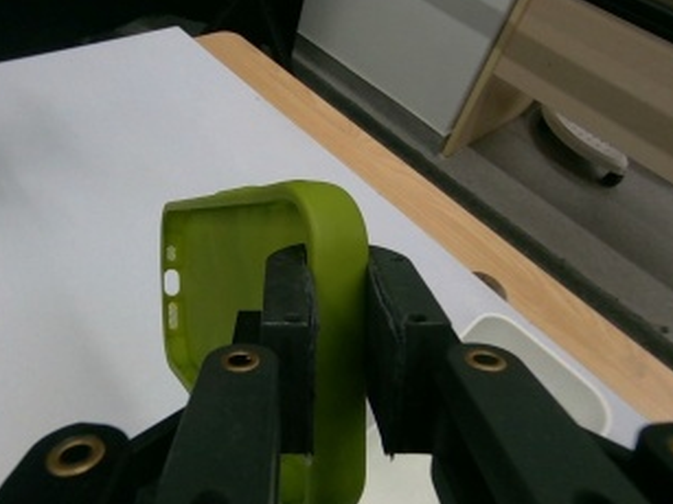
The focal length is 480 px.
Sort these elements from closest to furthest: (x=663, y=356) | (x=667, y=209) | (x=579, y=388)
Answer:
(x=579, y=388), (x=663, y=356), (x=667, y=209)

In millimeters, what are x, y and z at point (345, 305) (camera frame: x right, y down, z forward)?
(2, 11, 94)

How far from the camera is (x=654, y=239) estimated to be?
1689 millimetres

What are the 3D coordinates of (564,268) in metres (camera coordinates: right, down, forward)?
(0.681, 0.050, 1.496)

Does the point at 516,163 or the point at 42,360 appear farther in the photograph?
the point at 516,163

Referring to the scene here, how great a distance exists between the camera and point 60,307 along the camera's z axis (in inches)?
13.90

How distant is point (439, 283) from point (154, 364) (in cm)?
27.0

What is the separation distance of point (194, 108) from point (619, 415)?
1.732ft

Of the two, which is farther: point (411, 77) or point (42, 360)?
point (411, 77)

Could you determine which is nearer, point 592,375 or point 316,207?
point 316,207

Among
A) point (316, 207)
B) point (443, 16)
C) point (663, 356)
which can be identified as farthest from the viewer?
point (443, 16)

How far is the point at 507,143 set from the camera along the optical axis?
188.3 cm

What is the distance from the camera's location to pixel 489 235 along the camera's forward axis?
56.3cm

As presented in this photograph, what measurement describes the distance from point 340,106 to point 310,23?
353 millimetres

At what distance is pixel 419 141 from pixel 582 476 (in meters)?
1.767

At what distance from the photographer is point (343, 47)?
1.775 metres

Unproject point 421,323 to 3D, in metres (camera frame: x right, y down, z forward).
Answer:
(0.013, 0.011, 0.075)

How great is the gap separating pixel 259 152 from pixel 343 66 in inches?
55.72

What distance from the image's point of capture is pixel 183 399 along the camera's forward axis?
0.334 metres

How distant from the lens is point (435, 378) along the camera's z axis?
0.075m

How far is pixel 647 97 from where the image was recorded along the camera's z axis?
1261 mm

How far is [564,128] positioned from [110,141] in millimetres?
1755

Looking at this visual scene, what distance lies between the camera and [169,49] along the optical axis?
2.062 feet
